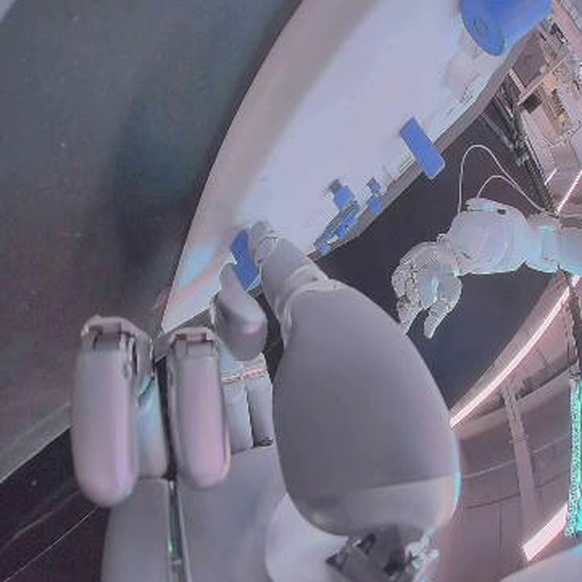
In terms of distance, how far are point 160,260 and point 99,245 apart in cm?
3.8

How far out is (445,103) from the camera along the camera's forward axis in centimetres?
17.4

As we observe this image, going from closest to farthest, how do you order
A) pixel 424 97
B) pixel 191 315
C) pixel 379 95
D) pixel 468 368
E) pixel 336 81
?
pixel 336 81
pixel 379 95
pixel 424 97
pixel 191 315
pixel 468 368

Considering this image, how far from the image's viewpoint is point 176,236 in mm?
96

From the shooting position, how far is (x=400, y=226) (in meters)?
0.793

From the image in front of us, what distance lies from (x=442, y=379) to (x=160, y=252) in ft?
4.553

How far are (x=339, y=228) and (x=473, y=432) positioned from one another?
301.3cm

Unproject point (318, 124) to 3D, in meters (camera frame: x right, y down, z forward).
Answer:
(0.010, -0.049, 0.072)

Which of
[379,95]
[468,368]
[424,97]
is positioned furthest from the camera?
[468,368]

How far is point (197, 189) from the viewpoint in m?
0.084

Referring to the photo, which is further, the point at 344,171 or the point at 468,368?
the point at 468,368

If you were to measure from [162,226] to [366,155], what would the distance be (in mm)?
128

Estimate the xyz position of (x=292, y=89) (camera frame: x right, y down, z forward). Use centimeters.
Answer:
(0.1, -5.1, 5.8)

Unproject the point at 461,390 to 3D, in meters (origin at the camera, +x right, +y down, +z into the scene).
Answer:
(1.022, 0.452, 0.997)

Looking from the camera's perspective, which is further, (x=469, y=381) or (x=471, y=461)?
(x=471, y=461)

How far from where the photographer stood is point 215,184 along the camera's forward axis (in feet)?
0.273

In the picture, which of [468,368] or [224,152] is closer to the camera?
[224,152]

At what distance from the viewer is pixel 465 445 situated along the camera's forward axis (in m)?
1.855

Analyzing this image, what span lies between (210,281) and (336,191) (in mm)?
100

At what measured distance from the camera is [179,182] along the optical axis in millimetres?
74

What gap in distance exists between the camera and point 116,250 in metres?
0.070

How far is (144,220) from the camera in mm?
73
